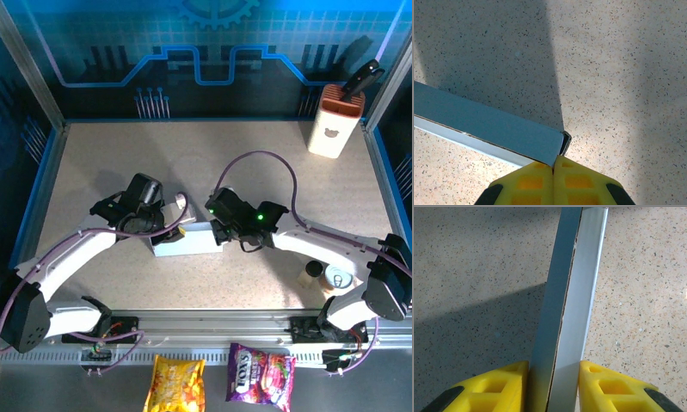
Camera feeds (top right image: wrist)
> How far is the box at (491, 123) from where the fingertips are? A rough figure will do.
5 centimeters
